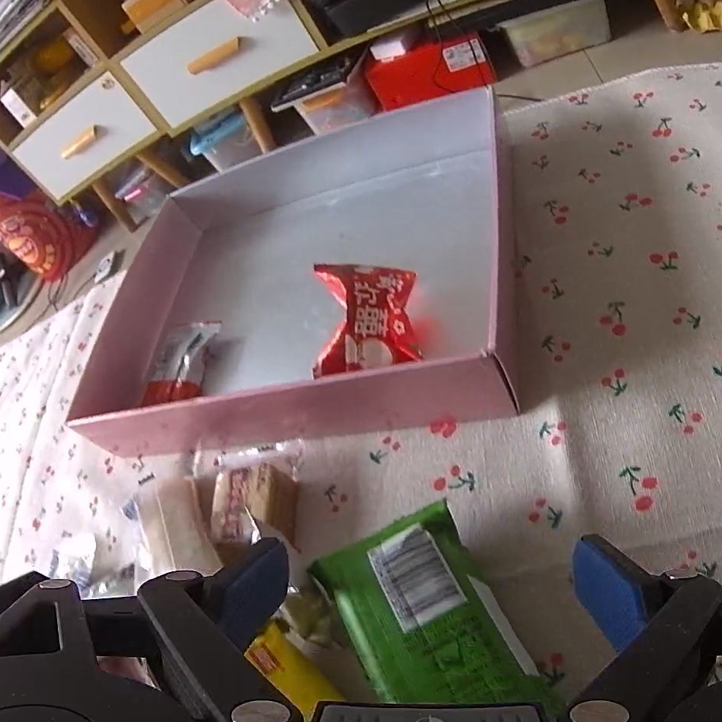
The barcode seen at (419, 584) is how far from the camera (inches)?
about 6.7 in
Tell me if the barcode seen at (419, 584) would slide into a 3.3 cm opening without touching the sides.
yes
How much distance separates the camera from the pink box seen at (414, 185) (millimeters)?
about 343 mm
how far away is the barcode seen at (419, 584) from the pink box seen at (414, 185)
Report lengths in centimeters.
about 25.7 cm
